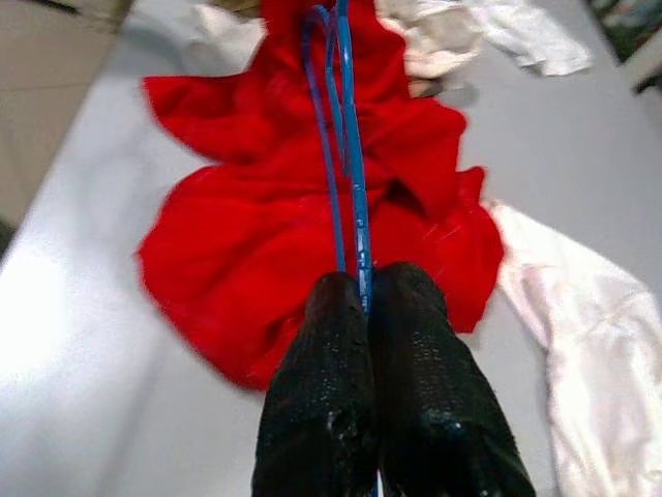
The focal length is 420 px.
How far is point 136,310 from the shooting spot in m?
0.243

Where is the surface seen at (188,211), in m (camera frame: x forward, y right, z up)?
(0.246, -0.083, 0.018)

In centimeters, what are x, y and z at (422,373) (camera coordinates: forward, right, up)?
(6.2, 1.4, -1.9)

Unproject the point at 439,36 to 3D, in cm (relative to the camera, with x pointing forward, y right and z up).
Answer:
(45.0, 11.9, 22.3)

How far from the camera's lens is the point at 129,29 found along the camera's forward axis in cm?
36.1

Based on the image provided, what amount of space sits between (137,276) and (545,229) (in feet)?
1.182

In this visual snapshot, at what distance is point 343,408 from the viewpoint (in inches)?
2.20

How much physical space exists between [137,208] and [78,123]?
0.271ft

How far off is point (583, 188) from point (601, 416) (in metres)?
0.274

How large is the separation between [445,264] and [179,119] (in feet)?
0.723

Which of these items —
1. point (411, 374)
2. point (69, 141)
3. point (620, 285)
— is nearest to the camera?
point (411, 374)

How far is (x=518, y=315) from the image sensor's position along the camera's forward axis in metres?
0.340

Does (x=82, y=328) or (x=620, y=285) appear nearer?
(x=82, y=328)

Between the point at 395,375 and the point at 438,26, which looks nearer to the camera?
the point at 395,375

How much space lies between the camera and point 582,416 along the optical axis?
0.977 ft

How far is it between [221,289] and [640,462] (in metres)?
0.304

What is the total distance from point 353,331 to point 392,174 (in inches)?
8.84

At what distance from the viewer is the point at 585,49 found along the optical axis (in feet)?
2.325

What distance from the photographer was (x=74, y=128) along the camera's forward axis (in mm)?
294

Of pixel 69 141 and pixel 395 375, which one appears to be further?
pixel 69 141

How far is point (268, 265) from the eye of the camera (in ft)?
0.805

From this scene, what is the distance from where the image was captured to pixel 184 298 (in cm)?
23.4

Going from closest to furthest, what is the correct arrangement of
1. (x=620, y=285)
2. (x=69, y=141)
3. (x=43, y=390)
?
(x=43, y=390) < (x=69, y=141) < (x=620, y=285)
